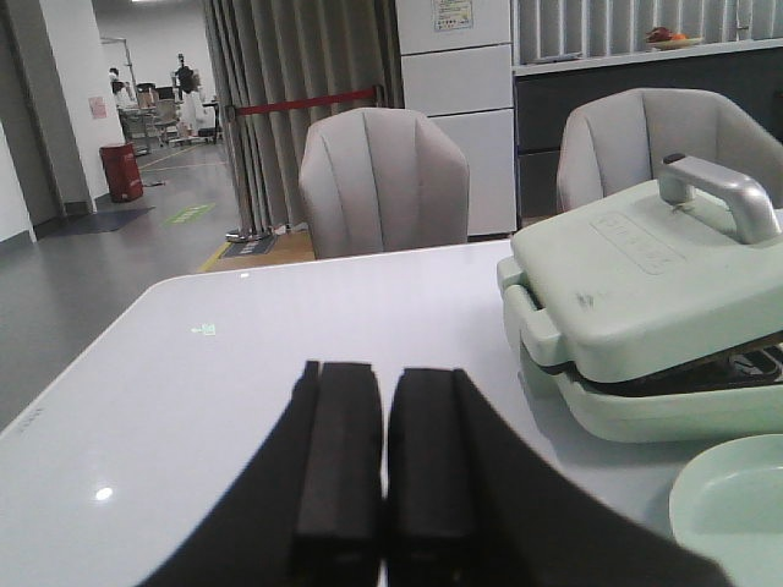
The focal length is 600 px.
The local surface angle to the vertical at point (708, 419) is 6 degrees.
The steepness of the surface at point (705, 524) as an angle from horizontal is 5 degrees.
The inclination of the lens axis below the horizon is 21 degrees.
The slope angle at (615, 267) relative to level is 17 degrees.
